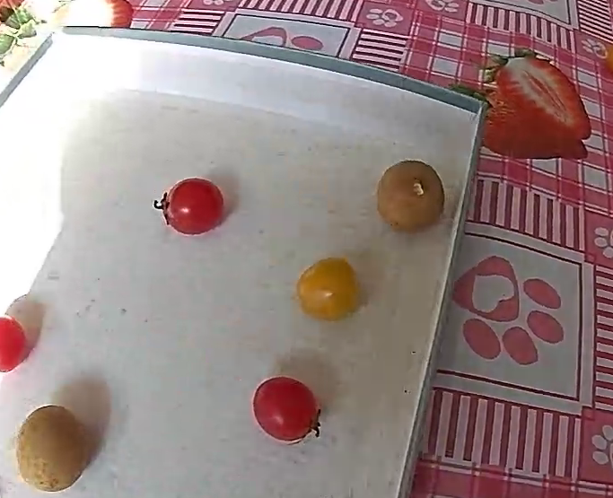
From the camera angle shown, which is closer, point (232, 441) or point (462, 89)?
point (232, 441)

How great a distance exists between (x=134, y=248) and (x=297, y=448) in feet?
0.336

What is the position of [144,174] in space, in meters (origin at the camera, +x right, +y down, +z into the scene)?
(-0.071, -0.034, 0.235)

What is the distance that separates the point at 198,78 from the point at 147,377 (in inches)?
5.50

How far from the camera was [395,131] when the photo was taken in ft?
0.792

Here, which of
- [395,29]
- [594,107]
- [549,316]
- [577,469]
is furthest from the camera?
[395,29]

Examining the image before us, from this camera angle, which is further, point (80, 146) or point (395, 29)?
point (395, 29)

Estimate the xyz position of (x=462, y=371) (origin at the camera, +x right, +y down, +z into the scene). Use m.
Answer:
(0.056, 0.044, 0.191)

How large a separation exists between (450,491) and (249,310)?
0.096 metres

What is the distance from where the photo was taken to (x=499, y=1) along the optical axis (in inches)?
12.31

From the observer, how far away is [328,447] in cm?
17.4

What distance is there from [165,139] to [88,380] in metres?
0.113

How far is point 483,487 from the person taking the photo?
0.169 meters

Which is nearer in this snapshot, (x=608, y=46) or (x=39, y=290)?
(x=39, y=290)

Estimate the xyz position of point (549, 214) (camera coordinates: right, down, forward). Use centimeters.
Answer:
(10.6, -1.9, 22.8)

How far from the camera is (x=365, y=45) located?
285 millimetres

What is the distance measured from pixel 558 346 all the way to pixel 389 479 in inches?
3.40

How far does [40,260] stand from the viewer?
0.213m

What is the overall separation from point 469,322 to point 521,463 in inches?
2.22

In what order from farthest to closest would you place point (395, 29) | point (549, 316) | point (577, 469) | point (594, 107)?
point (395, 29) → point (594, 107) → point (549, 316) → point (577, 469)

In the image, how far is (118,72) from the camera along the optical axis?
0.259 meters

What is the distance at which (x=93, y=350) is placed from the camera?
0.193 meters

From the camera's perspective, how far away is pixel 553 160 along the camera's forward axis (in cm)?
24.5
